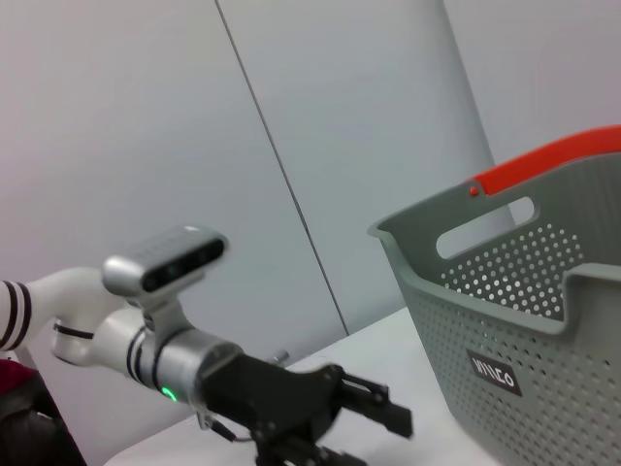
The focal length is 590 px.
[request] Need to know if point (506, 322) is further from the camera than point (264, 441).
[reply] No.
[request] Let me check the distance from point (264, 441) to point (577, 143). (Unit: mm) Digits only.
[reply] 417
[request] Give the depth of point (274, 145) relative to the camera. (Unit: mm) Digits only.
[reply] 810
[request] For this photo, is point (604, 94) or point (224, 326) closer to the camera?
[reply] point (604, 94)
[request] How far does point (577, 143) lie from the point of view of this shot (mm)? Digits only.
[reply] 585
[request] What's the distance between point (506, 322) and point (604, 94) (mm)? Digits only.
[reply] 386
